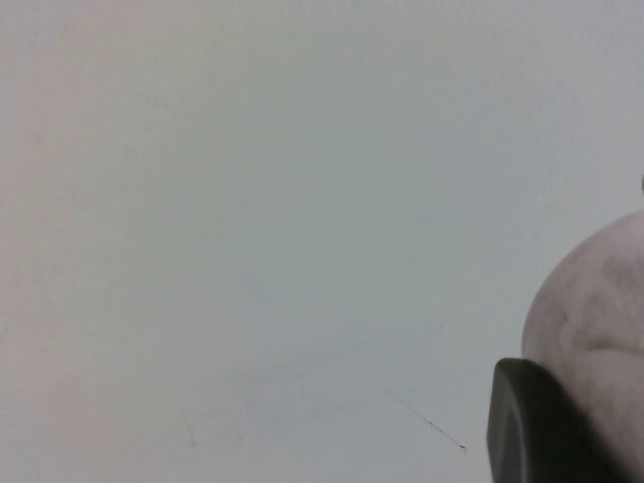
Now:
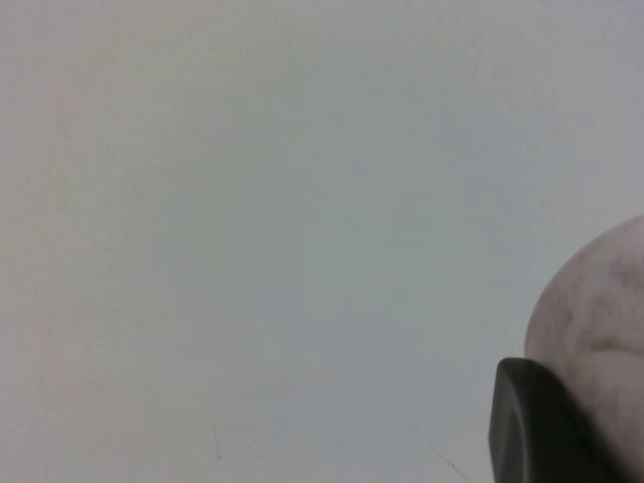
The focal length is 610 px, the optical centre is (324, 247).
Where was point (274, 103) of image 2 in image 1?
[183, 77]
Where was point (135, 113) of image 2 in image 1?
[34, 103]
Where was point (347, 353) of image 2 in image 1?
[290, 329]
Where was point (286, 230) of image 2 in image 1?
[212, 211]
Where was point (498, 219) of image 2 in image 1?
[428, 177]
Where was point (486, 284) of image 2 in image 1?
[422, 243]
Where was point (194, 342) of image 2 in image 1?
[130, 337]
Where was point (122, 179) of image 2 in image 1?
[29, 175]
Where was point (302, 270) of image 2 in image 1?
[234, 250]
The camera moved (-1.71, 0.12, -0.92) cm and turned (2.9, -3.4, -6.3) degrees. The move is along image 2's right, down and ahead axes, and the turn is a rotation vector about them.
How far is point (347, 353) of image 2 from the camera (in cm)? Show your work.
Match in image 1: (290, 329)
Lens distortion: small
With the camera's turn undone = (290, 329) rotated by (-2.9, 3.4, 6.3) degrees = (315, 358)
Parallax in x = 315 - 347 = -32 px
Pixels from centre = 315 - 324 = -9 px
Depth = (focal length * move right - pixels from centre * move ahead) / parallax = (610 * (-1.71) - (-9) * (-0.92)) / (-32) = (-1043.1 - 8.28) / (-32) = -1051.38 / (-32) = 32.9 cm
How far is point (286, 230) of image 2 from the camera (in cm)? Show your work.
Match in image 1: (212, 211)
Lens distortion: small
With the camera's turn undone = (212, 211) rotated by (-2.9, 3.4, 6.3) degrees = (252, 232)
Parallax in x = 252 - 286 = -34 px
Pixels from centre = 252 - 324 = -72 px
Depth = (focal length * move right - pixels from centre * move ahead) / parallax = (610 * (-1.71) - (-72) * (-0.92)) / (-34) = (-1043.1 - 66.24) / (-34) = -1109.34 / (-34) = 32.6 cm
